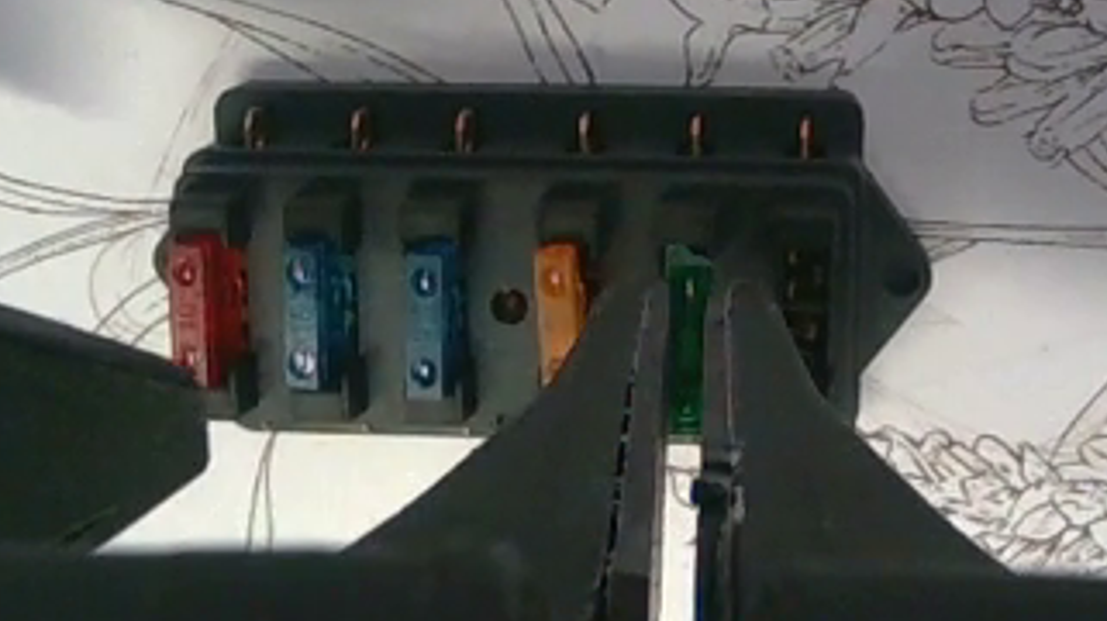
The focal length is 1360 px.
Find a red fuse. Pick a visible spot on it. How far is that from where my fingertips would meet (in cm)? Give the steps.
Where the fingertips would meet: at (648, 317), depth ≈ 14.9 cm
Red fuse: at (212, 336), depth ≈ 17.5 cm
Ahead = object depth − fingertip depth = 17.5 − 14.9 = 2.6 cm
Right of the fingertips ≈ -5.7 cm
Down from the fingertips ≈ 0.6 cm
Total distance = √(ahead² + right² + down²) = √(2.6² + (-5.7)² + 0.6²) = 6.3 cm
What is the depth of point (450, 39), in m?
0.201
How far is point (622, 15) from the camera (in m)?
0.199
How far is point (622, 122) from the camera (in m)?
0.188
